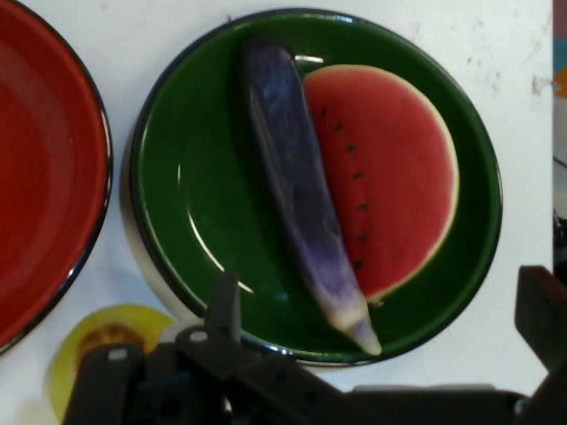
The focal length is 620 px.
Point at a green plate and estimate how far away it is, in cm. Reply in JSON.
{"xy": [203, 208], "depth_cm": 37.2}
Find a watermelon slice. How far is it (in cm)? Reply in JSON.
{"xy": [387, 146], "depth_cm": 36.6}
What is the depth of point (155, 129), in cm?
36.2
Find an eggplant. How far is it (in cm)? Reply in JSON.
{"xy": [274, 96], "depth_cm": 36.5}
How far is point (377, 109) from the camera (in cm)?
37.2
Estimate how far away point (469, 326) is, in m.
0.380
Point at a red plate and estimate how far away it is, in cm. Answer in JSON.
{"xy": [20, 144], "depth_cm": 36.5}
